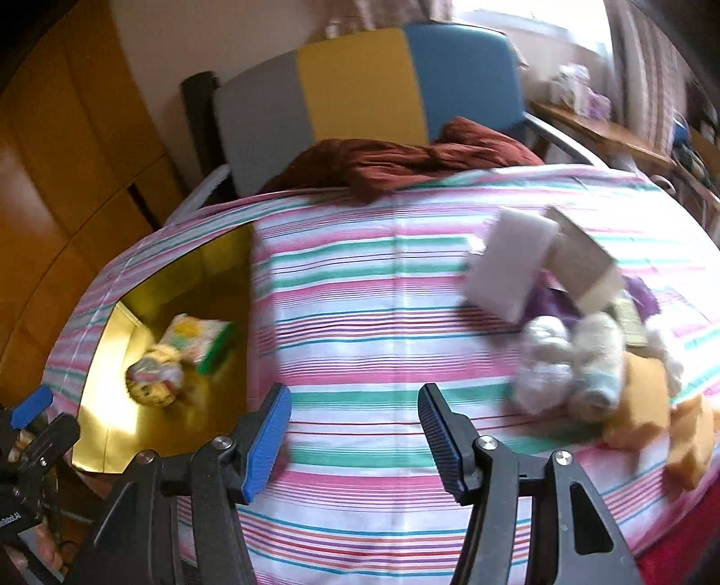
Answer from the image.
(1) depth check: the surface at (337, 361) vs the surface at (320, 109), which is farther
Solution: The surface at (320, 109).
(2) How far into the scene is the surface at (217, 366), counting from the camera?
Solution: 25.0 cm.
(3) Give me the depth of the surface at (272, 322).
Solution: 25.6 cm.
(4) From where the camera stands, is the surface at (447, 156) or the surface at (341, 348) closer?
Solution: The surface at (341, 348).
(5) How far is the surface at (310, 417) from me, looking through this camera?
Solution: 19.2 cm.
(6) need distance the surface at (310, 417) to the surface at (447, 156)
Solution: 38.6 cm.
